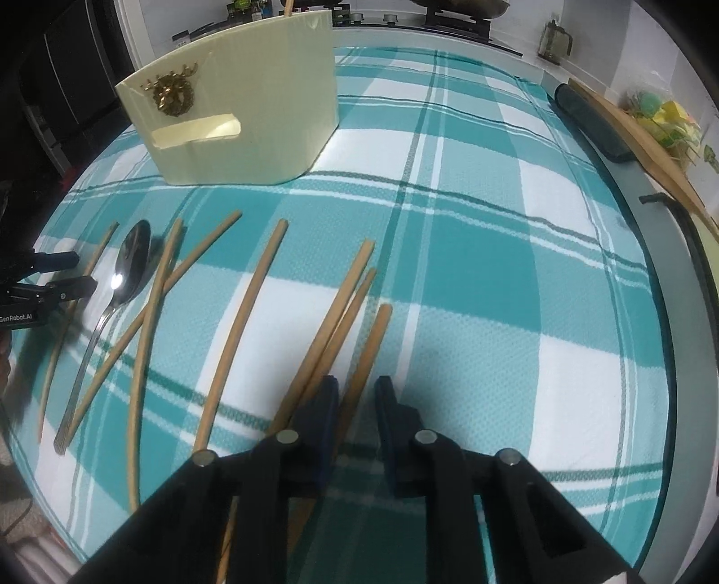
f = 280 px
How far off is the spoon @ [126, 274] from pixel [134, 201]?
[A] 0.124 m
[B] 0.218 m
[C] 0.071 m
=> A
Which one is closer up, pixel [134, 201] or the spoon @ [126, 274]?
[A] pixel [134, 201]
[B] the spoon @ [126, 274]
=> B
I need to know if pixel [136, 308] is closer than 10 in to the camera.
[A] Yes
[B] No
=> A
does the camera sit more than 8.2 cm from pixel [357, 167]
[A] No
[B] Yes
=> B
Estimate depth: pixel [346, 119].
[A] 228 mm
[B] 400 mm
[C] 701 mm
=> A
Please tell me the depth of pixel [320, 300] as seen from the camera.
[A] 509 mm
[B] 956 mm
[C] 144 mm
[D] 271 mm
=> C
